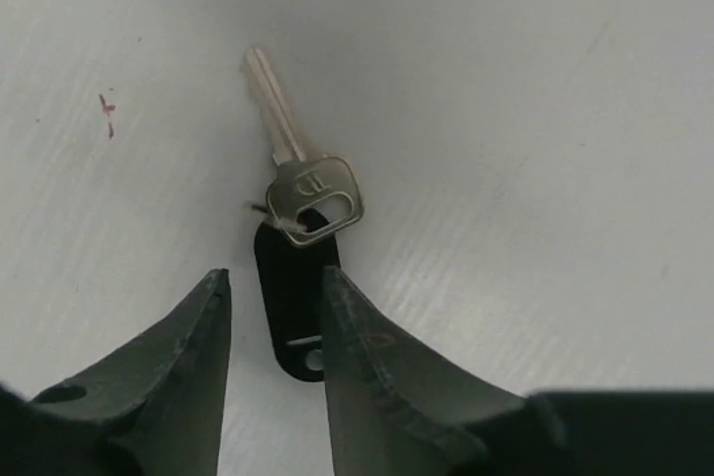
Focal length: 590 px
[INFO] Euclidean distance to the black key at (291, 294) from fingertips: 0.008 m
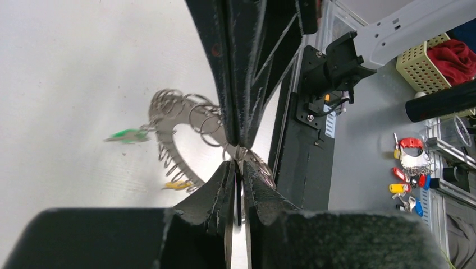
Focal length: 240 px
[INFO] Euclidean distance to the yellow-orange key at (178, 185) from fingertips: 0.237 m
